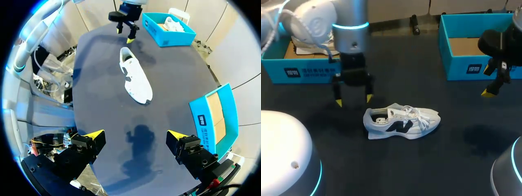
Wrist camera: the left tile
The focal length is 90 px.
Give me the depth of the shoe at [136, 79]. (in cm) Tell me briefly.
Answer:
The camera sees the shoe at [136, 79] at a depth of 35.7 cm.
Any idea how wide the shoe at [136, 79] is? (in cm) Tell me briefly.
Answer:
Measured across, the shoe at [136, 79] comes to 9.0 cm.
